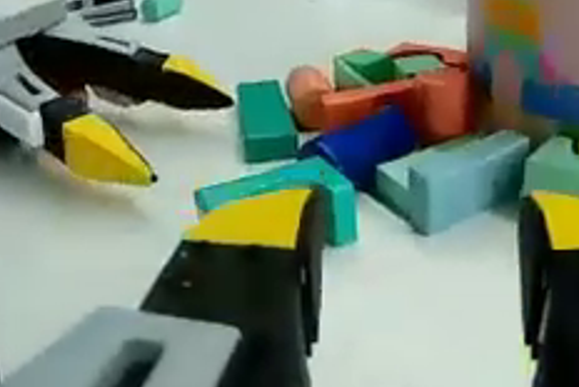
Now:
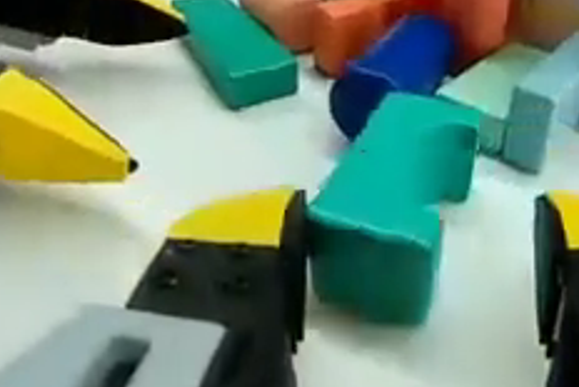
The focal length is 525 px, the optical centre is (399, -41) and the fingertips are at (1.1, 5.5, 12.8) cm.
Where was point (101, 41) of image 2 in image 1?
[173, 105]
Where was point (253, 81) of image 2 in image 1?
[261, 143]
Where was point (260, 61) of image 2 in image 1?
[269, 130]
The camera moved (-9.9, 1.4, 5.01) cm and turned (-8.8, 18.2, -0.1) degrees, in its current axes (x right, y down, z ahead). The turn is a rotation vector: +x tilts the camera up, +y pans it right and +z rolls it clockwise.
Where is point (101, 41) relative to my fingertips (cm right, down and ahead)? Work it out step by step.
Match in image 1: (173, 105)
Lens distortion: significant, but it mostly cancels in the depth
Corrected for the turn = (173, 105) rotated by (8.8, -18.2, 0.1) degrees = (-52, 42)
Parallax in x = -52 - 101 = -153 px
Pixels from centre = -52 - 399 = -451 px
Depth = (focal length · move right - pixels from centre · move ahead) / parallax = (525 · (-9.9) - (-451) · 5.01) / (-153) = (-5197.5 - (-2259.51)) / (-153) = -2937.99 / (-153) = 19.2 cm
Right of the camera ≈ -12.5 cm
Down from the camera ≈ 3.4 cm
Offset = (right, down, depth) - fingertips = (-12.5, 3.4, 19.2) - (1.1, 5.5, 12.8) = (-13.6, -2.1, 6.4) cm
Is that point where the fingertips would close? no
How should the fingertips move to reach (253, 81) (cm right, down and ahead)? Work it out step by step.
Match in image 1: (261, 143)
Lens distortion: significant, but it mostly cancels in the depth
Corrected for the turn = (261, 143) rotated by (8.8, -18.2, 0.1) degrees = (70, 75)
Parallax in x = 70 - 253 = -183 px
Pixels from centre = 70 - 399 = -329 px
Depth = (focal length · move right - pixels from centre · move ahead) / parallax = (525 · (-9.9) - (-329) · 5.01) / (-183) = (-5197.5 - (-1648.29)) / (-183) = -3549.21 / (-183) = 19.4 cm
Right of the camera ≈ -5.7 cm
Down from the camera ≈ 4.7 cm
Offset = (right, down, depth) - fingertips = (-5.7, 4.7, 19.4) - (1.1, 5.5, 12.8) = (-6.8, -0.8, 6.6) cm
Is that point where the fingertips would close? no
